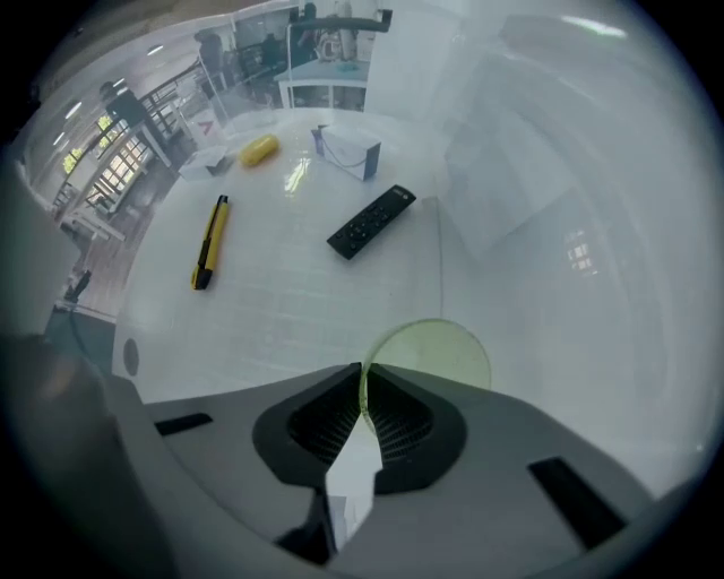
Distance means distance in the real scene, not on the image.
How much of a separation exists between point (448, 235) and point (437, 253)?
0.136 feet

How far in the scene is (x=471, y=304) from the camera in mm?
215

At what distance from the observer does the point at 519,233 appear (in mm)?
263

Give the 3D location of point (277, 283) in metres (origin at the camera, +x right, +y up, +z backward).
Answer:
(-0.110, 0.002, -0.203)

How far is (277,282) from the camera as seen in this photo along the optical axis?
0.667ft

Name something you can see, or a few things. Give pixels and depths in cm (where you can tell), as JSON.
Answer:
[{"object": "black remote", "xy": [370, 223], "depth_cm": 22.3}, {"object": "pale green see-through cup", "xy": [436, 351]}, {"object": "small white box", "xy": [348, 150], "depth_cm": 22.6}]

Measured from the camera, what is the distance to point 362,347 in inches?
7.49

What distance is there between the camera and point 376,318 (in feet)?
0.660

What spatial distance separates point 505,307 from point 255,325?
352mm

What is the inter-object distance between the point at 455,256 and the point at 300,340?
24.0 centimetres

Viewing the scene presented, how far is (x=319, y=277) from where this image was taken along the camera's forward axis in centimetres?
20.9

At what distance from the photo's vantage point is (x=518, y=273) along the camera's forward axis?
237 millimetres

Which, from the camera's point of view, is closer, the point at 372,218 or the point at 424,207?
the point at 372,218

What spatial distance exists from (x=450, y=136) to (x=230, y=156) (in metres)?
0.540

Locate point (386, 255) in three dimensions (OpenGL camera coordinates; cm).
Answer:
(2.9, 4.0, -22.5)

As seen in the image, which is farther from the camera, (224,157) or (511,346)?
(224,157)

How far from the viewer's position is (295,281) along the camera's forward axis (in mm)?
206
